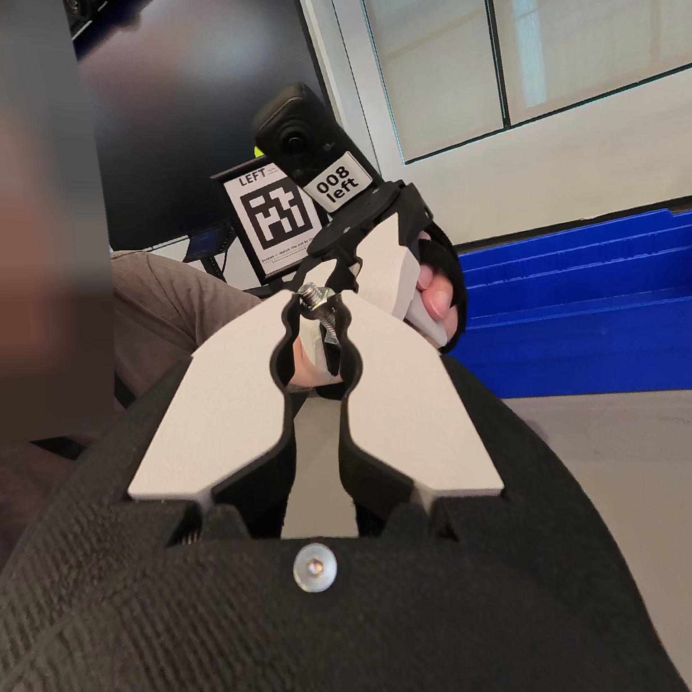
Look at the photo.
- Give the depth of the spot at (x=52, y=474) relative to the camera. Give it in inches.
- around 13.4 inches
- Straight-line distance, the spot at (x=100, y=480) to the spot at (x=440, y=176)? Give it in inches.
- around 117.4 inches
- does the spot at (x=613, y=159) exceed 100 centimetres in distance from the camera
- yes
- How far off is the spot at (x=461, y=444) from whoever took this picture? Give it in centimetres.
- around 7.6 centimetres
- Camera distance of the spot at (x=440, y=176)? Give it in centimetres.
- around 265.1 centimetres
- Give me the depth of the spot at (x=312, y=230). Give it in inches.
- around 39.0 inches
